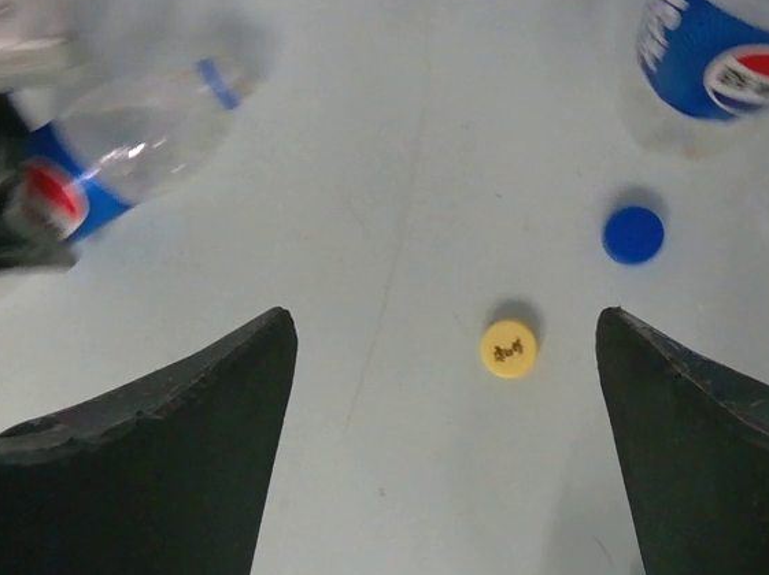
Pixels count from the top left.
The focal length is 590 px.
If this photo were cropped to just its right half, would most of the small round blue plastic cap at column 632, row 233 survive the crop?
yes
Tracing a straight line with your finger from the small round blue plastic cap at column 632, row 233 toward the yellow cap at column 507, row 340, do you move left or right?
left
